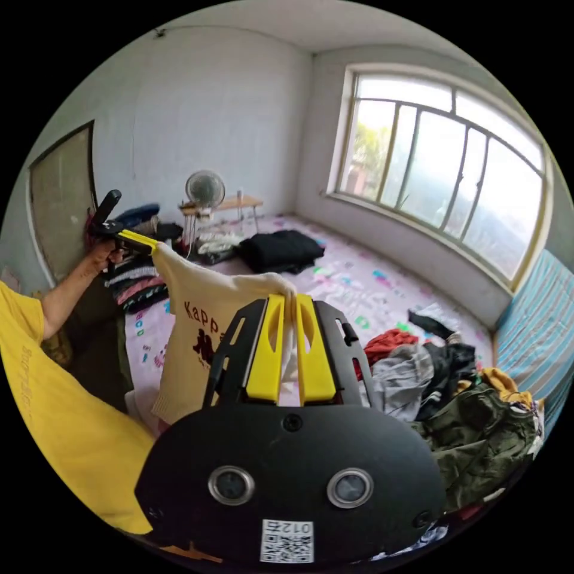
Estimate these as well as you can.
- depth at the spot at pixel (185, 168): 1.18 m
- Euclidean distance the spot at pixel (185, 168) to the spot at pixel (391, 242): 2.21 m
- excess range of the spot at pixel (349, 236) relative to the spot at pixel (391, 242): 0.37 m
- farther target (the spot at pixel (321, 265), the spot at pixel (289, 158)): the spot at pixel (289, 158)
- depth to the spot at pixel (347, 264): 1.38 m
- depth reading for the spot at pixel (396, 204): 1.44 m
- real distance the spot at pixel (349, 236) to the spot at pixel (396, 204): 0.68 m
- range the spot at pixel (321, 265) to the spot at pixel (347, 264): 0.27 m
